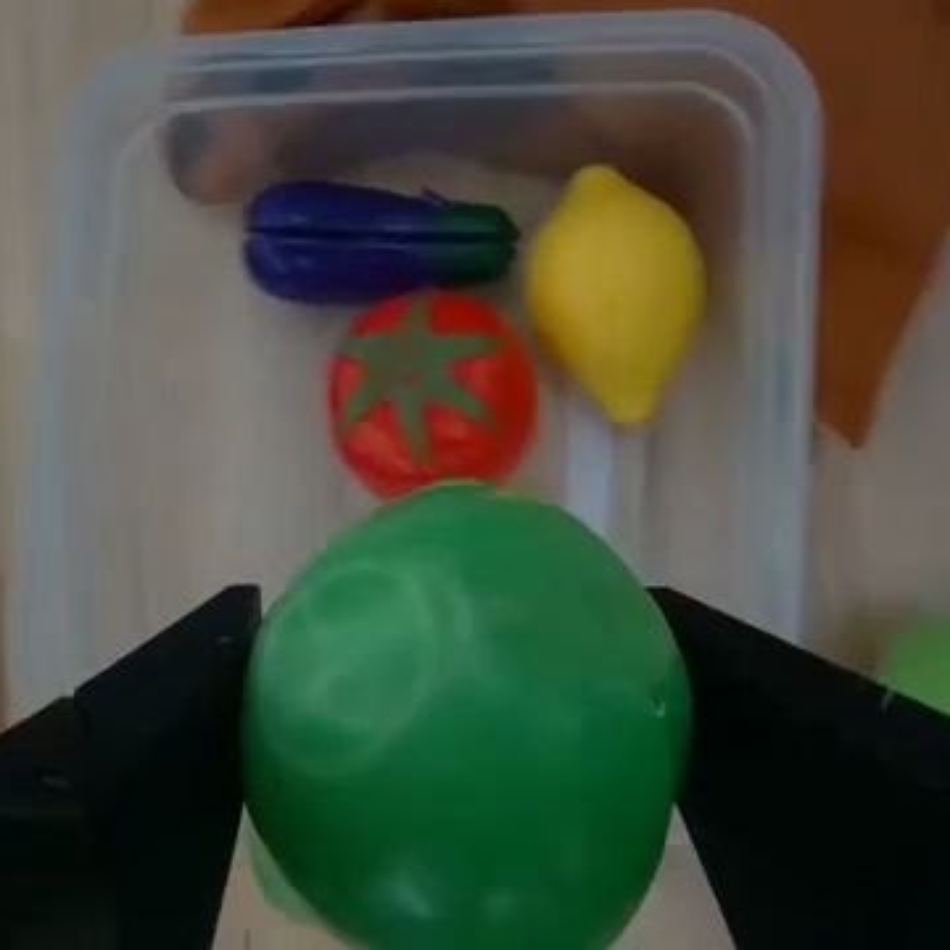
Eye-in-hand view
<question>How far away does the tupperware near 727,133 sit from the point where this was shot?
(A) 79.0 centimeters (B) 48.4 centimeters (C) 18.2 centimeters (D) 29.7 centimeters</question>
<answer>C</answer>
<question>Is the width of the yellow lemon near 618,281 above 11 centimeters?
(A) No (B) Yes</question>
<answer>A</answer>
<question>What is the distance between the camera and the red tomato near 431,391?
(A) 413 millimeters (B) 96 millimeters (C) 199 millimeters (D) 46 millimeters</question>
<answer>C</answer>
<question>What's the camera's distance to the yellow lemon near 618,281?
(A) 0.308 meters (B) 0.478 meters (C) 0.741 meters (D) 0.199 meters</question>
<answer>D</answer>
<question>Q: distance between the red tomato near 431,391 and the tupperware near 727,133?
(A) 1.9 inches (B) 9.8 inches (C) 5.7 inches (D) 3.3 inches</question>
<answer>D</answer>
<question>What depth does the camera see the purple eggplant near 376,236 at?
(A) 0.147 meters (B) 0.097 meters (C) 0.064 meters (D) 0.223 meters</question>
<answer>D</answer>
